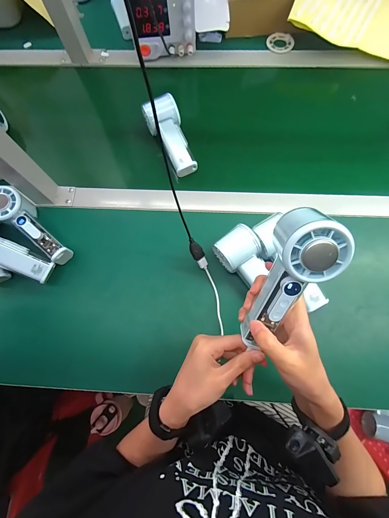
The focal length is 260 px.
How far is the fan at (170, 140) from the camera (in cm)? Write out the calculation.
Opposite edges: (155, 98), (187, 175)
Actual span ≈ 15.0 cm
Apparent span = √((187 - 155)² + (175 - 98)²) = 83 px
Depth = focal length × actual span / apparent span = 260 × 15.0 / 83 = 47.0 cm
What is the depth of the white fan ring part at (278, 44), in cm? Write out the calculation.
Opposite edges: (265, 43), (294, 43)
Actual span ≈ 6.2 cm
Apparent span = 294 - 265 = 29 px
Depth = focal length × actual span / apparent span = 260 × 6.2 / 29 = 55.6 cm
